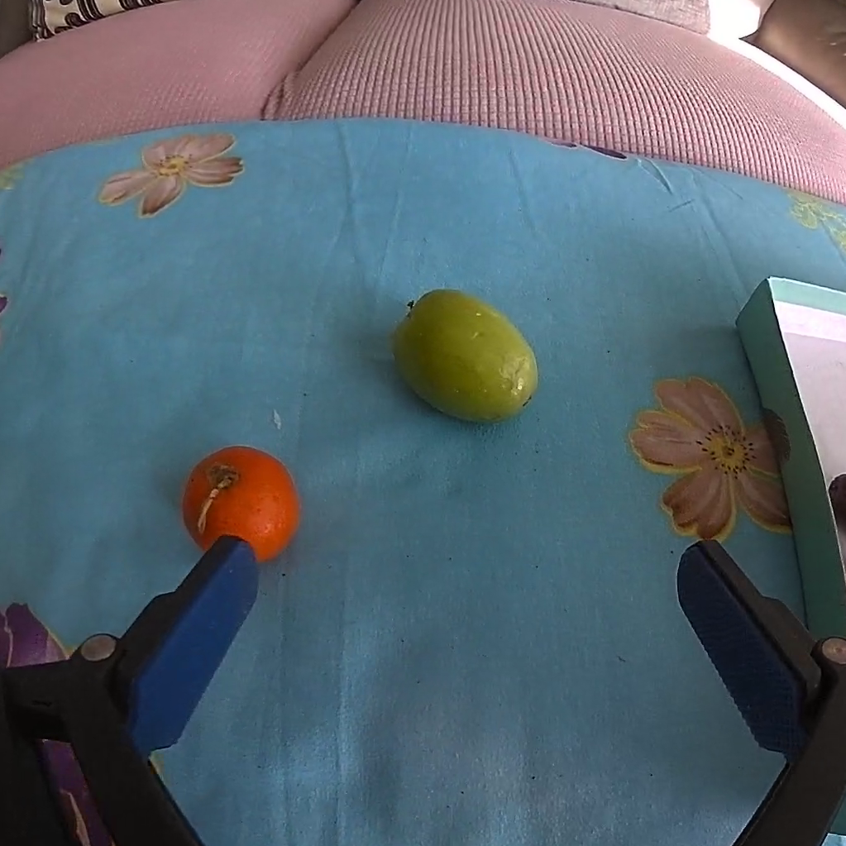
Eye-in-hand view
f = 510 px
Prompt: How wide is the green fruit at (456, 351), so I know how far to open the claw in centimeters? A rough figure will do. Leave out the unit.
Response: 5

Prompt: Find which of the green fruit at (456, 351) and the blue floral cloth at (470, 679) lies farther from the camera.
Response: green fruit

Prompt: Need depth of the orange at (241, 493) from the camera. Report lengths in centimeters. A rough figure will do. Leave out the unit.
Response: 13

